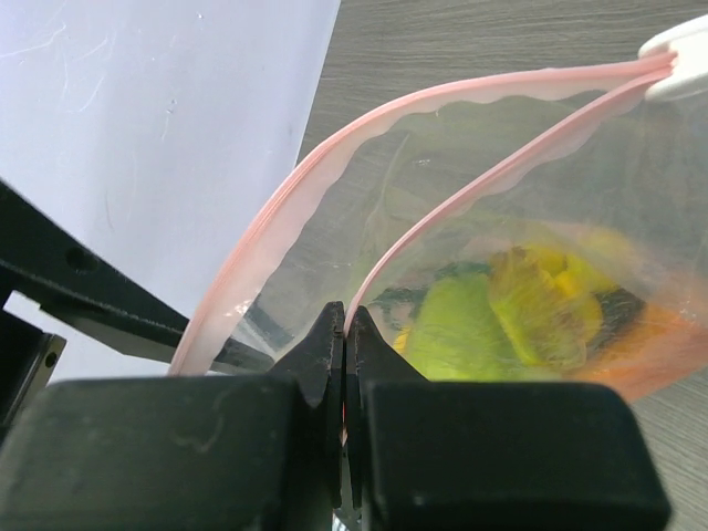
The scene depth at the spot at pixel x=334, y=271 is 0.565 metres.
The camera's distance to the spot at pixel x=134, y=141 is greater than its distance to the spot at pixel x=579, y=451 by 0.543 metres.
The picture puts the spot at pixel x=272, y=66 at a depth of 0.656 metres.
